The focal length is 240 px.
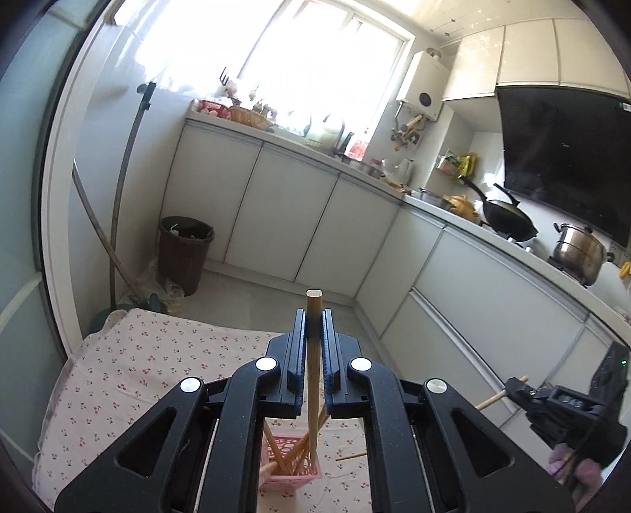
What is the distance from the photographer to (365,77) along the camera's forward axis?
1477mm

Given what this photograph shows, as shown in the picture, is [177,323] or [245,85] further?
[245,85]

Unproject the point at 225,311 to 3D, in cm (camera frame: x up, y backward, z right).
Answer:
(-24.4, -102.9, -40.4)

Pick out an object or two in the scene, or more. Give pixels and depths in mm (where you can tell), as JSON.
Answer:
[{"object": "pink perforated basket", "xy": [290, 471]}, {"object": "cherry-print cloth", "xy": [130, 367], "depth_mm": 336}, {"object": "wok", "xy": [508, 220], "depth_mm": 815}, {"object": "wooden chopstick", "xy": [314, 379], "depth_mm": 116}, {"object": "brown bin", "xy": [183, 252], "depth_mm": 866}]

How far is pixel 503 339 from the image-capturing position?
0.561m

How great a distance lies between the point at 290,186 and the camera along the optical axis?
1.134m

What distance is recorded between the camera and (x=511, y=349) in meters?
0.520

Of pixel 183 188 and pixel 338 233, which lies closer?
pixel 183 188

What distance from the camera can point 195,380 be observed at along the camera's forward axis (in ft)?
0.209

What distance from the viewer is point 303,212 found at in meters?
1.203

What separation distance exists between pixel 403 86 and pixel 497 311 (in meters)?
1.684

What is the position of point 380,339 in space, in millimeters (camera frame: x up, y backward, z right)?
(-414, -1149, 328)

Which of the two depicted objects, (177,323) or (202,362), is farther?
(177,323)

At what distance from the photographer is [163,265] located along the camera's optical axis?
0.891 meters

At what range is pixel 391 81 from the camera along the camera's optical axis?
4.846ft

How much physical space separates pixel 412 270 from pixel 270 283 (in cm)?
75.9

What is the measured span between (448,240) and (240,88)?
5.160 feet

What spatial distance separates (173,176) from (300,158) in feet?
2.051
